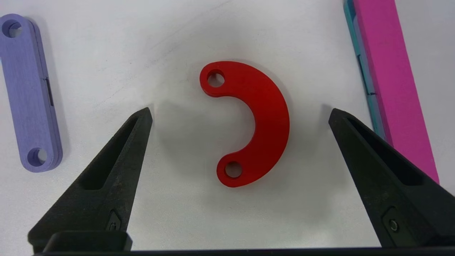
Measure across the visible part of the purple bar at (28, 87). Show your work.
True size ≈ 8.9 cm
Opposite edges: (13, 13), (45, 171)
Size in pixels = √((45 − 13)² + (171 − 13)²) = 161 px
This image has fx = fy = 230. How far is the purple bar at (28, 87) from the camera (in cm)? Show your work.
Depth = focal length × true size ÷ size in pixels = 230 × 8.9 ÷ 161 = 12.7 cm
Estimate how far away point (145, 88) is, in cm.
13.3
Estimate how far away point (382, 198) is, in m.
0.080
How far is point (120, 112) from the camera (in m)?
0.132
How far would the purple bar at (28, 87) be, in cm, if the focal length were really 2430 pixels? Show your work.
Depth = focal length × true size ÷ size in pixels = 2430 × 8.9 ÷ 161 = 134.3 cm
